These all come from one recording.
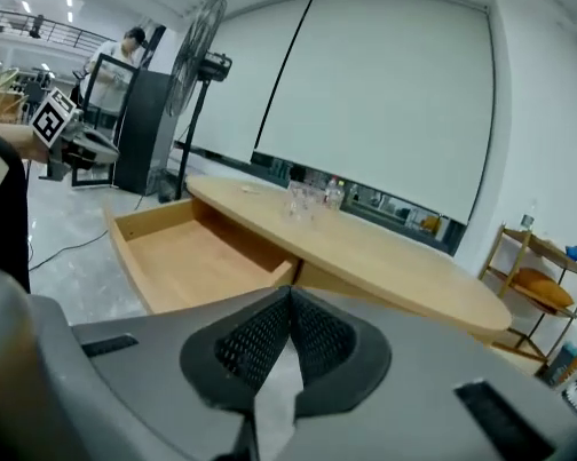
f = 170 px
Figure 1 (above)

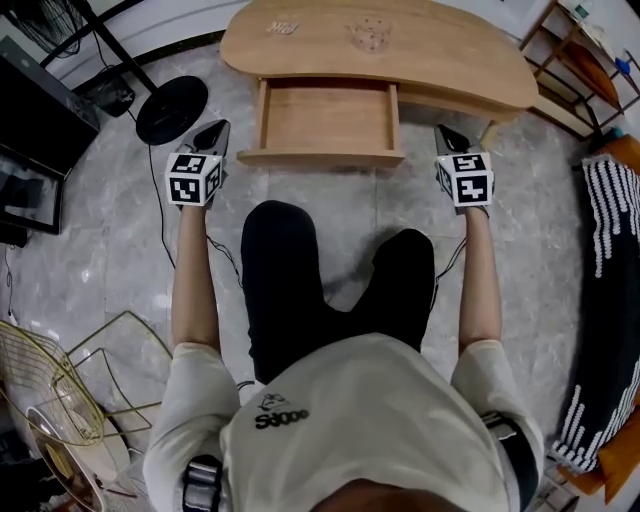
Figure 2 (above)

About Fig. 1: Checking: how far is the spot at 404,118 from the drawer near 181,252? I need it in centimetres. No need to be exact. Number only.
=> 135
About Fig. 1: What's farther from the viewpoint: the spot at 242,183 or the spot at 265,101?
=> spot at 265,101
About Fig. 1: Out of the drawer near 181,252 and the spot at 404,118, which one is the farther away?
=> spot at 404,118
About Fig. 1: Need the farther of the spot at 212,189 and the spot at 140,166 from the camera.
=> spot at 140,166
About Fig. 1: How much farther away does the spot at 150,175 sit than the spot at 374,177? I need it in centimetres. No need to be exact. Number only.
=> 18
